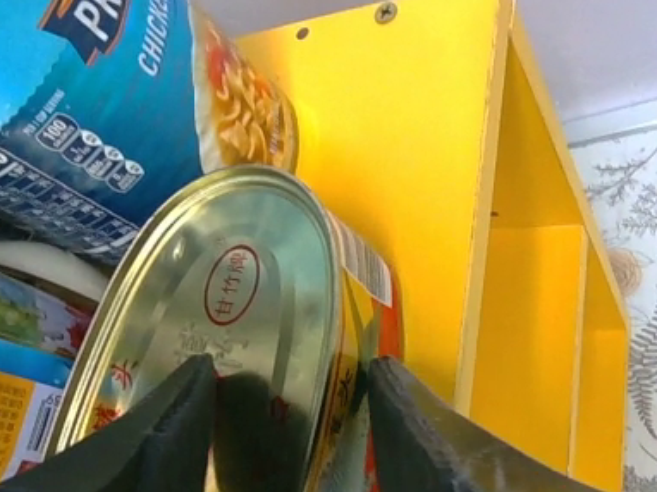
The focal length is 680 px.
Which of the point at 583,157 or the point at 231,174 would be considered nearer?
the point at 231,174

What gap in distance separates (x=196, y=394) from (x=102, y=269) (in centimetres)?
9.7

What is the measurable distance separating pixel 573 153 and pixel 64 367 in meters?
0.477

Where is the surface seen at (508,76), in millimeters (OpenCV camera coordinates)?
(58, -55, 225)

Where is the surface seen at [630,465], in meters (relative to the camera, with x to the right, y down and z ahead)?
(0.199, 0.145, 0.444)

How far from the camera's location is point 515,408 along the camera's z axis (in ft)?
1.007

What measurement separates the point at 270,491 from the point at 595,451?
1.239 feet

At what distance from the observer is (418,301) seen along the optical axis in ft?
0.576

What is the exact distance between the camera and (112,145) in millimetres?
162

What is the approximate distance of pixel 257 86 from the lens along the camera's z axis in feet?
0.671

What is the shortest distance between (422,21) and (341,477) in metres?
0.141

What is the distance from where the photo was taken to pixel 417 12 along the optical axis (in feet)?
0.704

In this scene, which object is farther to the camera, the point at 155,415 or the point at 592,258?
the point at 592,258

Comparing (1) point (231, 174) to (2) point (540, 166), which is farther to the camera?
(2) point (540, 166)

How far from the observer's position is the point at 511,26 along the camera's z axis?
0.212m

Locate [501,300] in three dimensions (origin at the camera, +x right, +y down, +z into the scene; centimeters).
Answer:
(8.4, 2.7, 33.0)

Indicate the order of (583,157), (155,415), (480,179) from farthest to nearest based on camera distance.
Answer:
1. (583,157)
2. (480,179)
3. (155,415)

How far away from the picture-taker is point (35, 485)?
0.076 m

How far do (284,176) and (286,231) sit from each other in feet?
0.044

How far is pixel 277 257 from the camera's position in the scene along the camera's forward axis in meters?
0.152

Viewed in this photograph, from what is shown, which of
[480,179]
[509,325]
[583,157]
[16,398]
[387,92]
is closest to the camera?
[16,398]

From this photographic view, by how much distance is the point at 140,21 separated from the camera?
0.519 ft

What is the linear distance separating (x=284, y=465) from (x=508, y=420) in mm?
201
